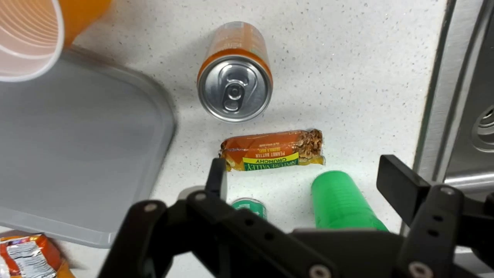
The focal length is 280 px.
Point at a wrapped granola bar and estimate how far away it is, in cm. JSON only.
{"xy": [266, 151], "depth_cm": 32.9}
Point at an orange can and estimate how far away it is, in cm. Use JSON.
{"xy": [234, 84], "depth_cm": 20.1}
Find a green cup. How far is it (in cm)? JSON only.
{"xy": [342, 200], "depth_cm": 32.7}
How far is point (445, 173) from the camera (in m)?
0.391
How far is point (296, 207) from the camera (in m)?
0.419
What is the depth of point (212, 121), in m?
0.337
